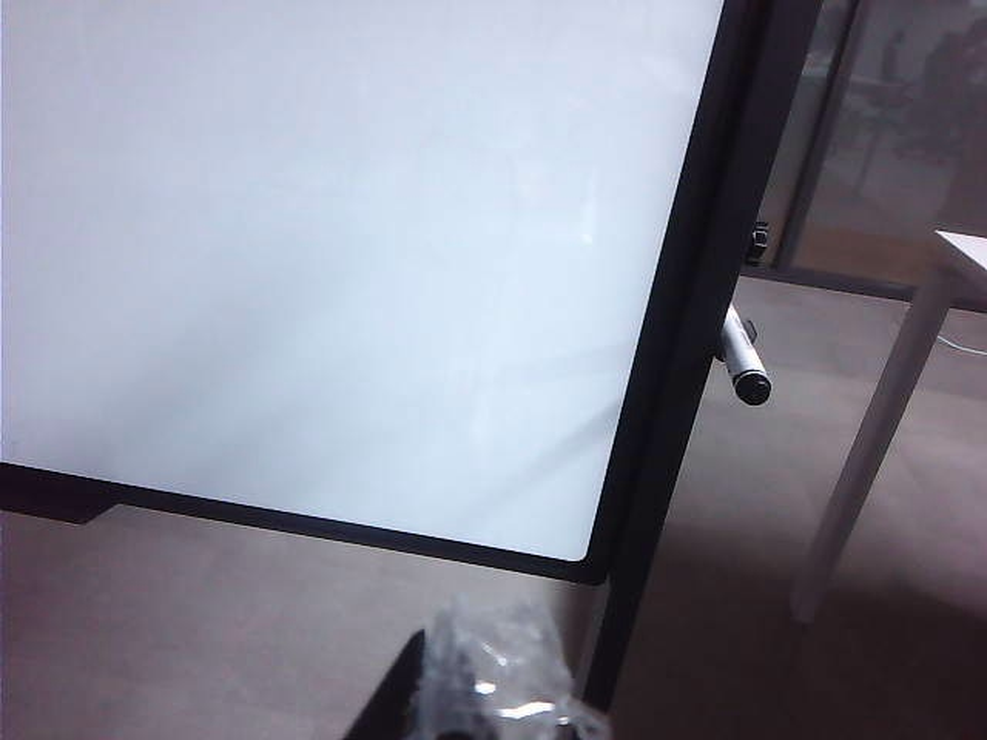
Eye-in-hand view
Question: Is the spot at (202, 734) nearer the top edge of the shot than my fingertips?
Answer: no

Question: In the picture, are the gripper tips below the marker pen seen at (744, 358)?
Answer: yes

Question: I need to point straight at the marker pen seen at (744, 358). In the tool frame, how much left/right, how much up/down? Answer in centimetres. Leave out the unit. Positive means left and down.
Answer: [-11.9, 8.9]

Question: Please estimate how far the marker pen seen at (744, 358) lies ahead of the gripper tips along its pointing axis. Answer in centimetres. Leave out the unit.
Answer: 22.8

